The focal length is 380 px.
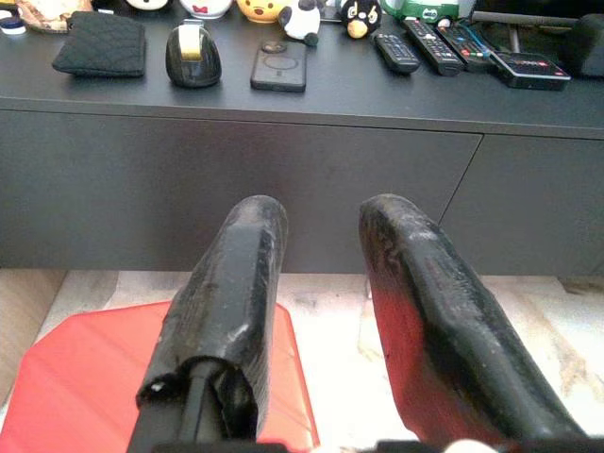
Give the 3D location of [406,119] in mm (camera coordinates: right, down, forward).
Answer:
(133, -134, 502)

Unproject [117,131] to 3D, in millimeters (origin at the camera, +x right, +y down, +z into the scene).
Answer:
(-240, -115, 487)

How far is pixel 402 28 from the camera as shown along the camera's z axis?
73.3 centimetres

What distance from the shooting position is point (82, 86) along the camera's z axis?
48.1cm

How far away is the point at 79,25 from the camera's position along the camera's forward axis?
53.9 centimetres

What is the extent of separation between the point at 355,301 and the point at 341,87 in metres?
0.59

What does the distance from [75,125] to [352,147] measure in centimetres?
35.7

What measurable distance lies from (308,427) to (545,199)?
0.53 meters

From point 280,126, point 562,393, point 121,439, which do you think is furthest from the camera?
point 562,393

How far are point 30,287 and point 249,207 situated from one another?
0.91 meters

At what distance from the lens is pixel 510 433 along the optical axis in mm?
61

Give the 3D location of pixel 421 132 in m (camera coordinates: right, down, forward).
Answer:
(0.158, -0.120, 0.517)

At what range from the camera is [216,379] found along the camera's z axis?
6.2 cm

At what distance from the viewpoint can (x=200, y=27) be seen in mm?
477

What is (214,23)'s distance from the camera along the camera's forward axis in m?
0.67

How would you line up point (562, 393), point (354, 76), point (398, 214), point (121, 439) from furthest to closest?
1. point (562, 393)
2. point (354, 76)
3. point (121, 439)
4. point (398, 214)

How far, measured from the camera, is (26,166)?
0.51m

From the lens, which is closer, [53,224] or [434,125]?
[434,125]

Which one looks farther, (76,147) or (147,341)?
(76,147)

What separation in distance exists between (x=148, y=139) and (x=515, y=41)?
0.65 meters

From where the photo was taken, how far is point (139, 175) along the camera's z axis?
53.6 cm

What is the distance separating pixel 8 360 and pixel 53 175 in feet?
1.48
